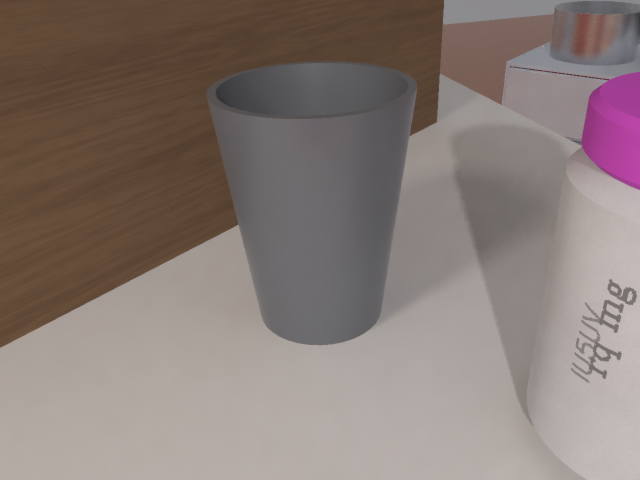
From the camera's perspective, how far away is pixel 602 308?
14.6 centimetres

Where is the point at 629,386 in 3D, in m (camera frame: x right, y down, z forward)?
(0.074, 0.035, 0.147)

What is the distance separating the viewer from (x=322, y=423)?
0.197 m

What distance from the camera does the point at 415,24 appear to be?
39.2 centimetres

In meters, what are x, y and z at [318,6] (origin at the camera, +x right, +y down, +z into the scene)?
(-0.001, -0.121, 0.318)

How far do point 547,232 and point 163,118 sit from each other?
18.9cm

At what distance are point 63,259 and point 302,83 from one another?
119mm

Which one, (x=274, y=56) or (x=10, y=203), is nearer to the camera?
(x=10, y=203)

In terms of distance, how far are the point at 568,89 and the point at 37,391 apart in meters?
1.173

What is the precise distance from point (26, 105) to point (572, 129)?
1166 mm

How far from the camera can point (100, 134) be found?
243mm

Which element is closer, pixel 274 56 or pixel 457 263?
pixel 457 263

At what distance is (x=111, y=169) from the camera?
0.252 m

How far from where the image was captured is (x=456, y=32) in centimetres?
475.5

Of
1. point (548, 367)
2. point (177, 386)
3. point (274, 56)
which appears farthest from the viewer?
point (274, 56)

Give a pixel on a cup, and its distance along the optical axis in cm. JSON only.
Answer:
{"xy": [315, 188], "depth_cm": 19.1}

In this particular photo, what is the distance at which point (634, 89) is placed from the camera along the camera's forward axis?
0.148 metres

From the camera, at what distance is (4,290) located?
0.231 m
